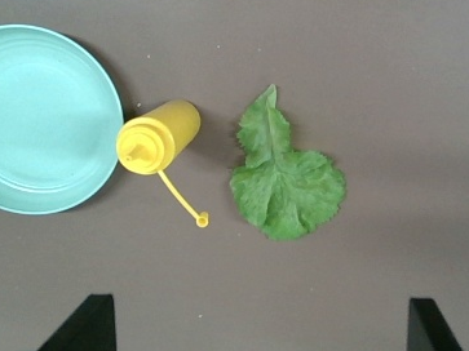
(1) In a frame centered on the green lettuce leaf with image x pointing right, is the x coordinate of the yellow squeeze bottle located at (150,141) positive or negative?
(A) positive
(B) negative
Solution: (B) negative
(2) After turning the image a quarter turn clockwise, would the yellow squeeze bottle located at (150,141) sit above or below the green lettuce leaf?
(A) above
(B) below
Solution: (A) above
